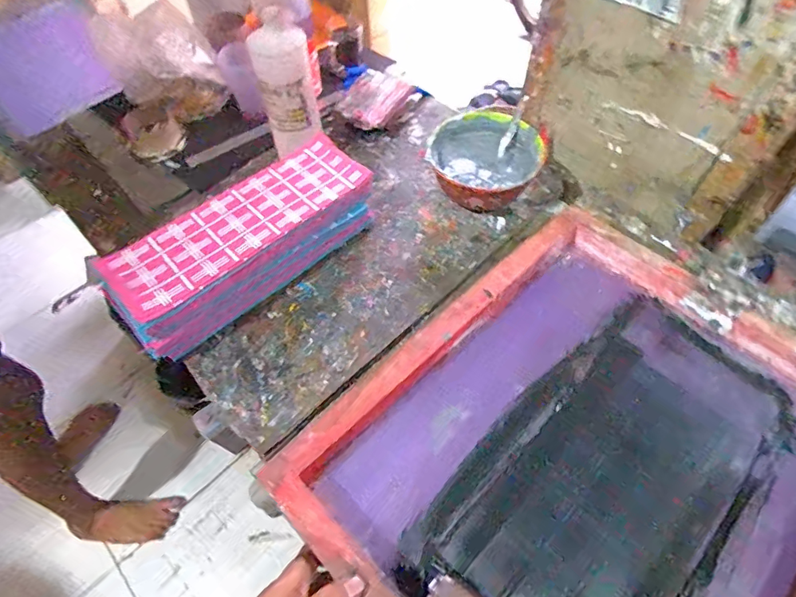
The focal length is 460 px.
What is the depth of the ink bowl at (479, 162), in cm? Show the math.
Opposite edges: (440, 124), (525, 189)
Physical size ≈ 17.0 cm
Apparent size = √((525 - 440)² + (189 - 124)²) = 107 px
Depth = focal length · physical size / apparent size = 460 · 17.0 / 107 = 73.1 cm
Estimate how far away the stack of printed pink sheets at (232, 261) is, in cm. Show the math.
Opposite edges: (118, 315), (372, 174)
Physical size ≈ 40.5 cm
Apparent size = √((372 - 118)² + (315 - 174)²) = 291 px
Depth = focal length · physical size / apparent size = 460 · 40.5 / 291 = 64.0 cm
